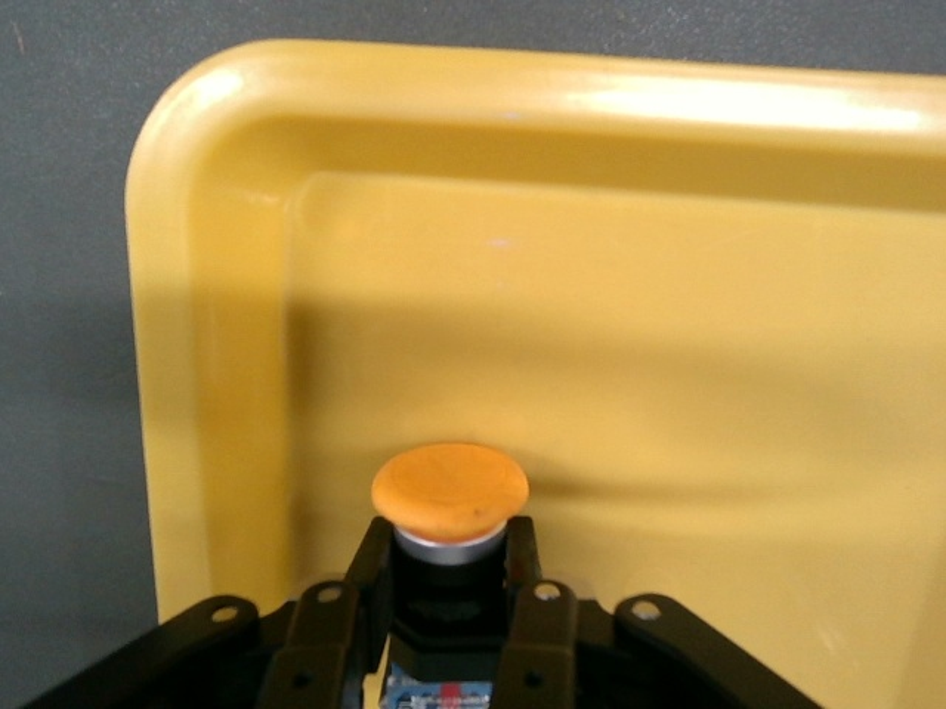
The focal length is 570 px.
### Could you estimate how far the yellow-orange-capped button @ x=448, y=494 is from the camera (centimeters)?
roughly 14.1 centimeters

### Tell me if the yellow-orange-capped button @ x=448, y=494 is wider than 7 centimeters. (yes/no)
no

